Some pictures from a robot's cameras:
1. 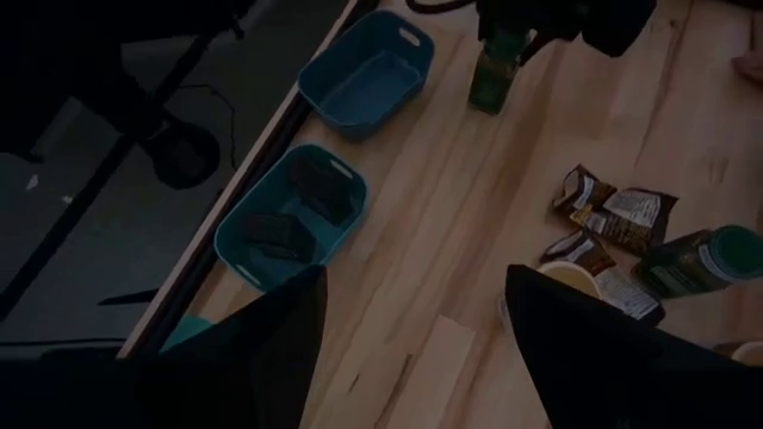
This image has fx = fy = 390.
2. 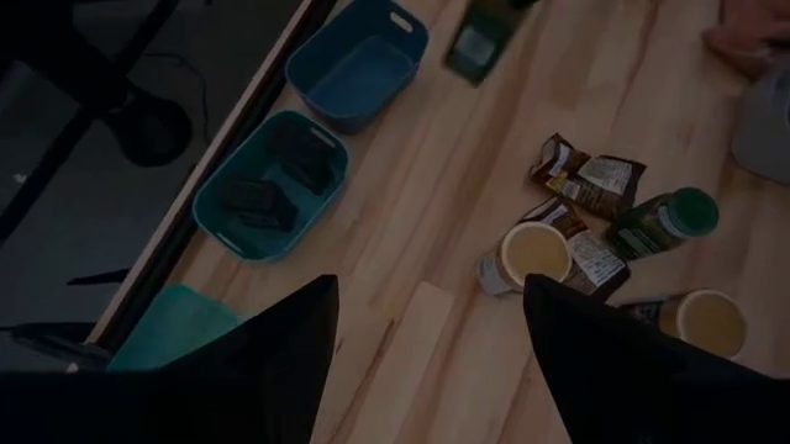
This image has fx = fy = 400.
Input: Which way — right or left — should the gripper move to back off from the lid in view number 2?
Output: Left.
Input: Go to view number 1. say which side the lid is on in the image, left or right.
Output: Right.
